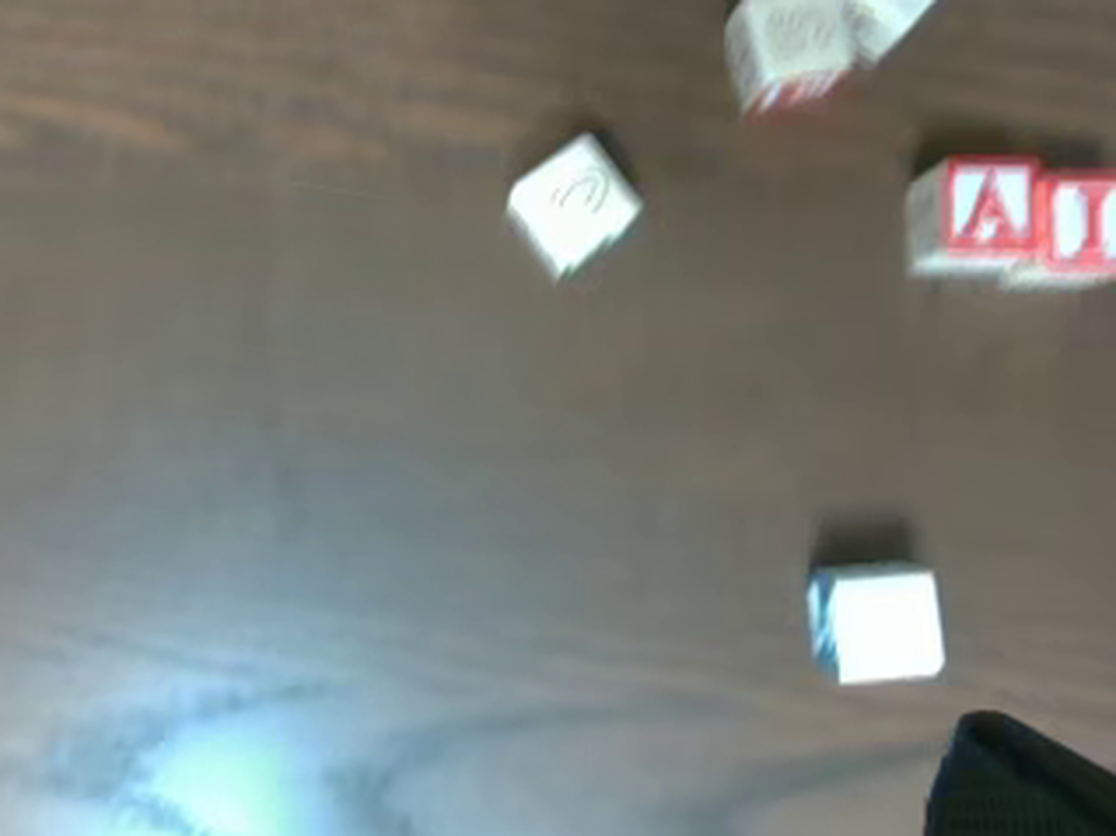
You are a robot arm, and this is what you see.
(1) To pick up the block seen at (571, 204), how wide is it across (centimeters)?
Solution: approx. 3.5cm
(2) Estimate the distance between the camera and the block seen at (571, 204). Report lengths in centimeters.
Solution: approx. 36.1cm
